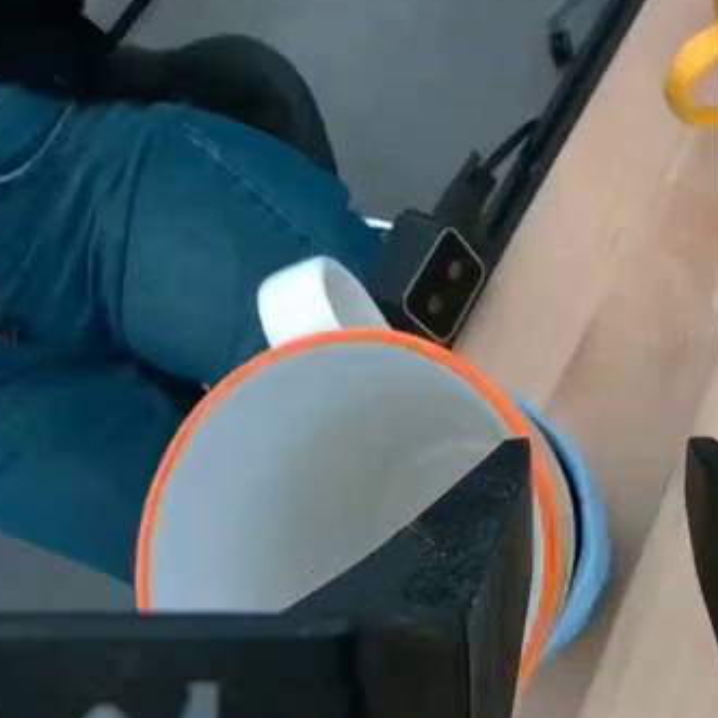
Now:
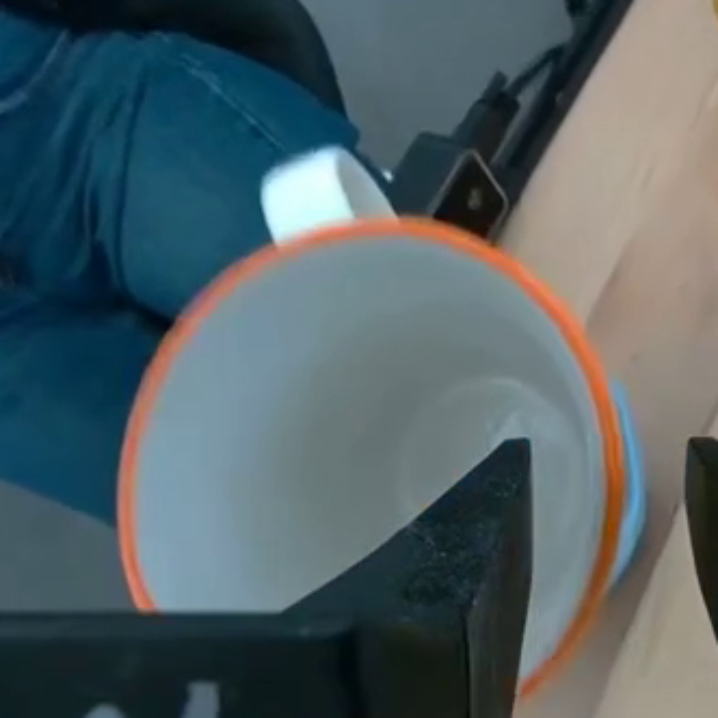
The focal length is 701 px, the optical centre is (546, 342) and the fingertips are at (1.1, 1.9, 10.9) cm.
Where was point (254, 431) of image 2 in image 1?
[254, 501]
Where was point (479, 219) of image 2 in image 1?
[457, 288]
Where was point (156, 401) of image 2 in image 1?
[175, 467]
